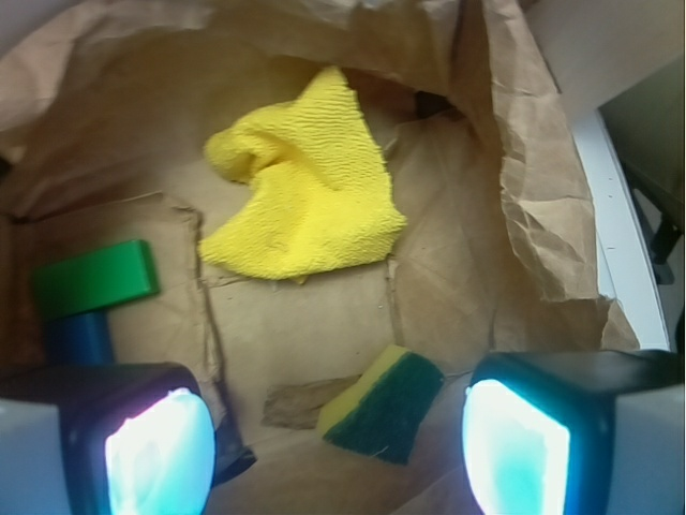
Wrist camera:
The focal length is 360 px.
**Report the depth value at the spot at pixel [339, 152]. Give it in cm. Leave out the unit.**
16.8

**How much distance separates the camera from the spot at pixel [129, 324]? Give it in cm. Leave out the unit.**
19.3

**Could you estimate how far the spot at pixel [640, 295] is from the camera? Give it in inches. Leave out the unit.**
8.7

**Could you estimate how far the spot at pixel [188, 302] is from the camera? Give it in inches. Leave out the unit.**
7.7

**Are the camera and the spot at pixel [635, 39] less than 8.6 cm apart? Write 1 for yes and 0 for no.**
0

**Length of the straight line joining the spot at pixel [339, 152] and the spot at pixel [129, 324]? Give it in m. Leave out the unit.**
0.147

